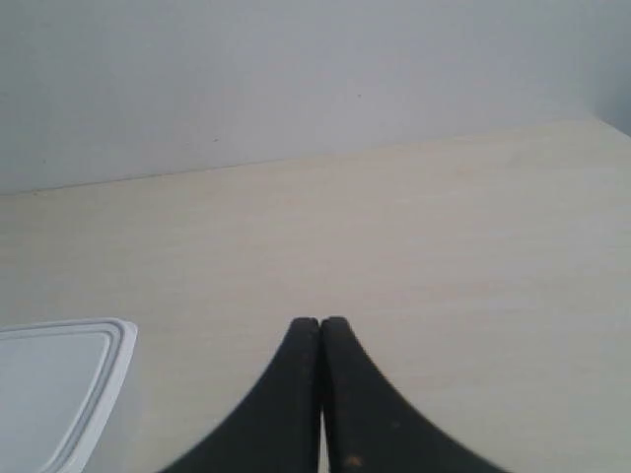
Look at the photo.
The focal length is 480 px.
Given the gripper's current pointing direction, how far ahead of the fingertips is the white container at (49, 423) in cm? Just the number.
12.0
Side offset from my fingertips to the white container at (49, 423) in cm? Just the number. Positive means right.
-15.0
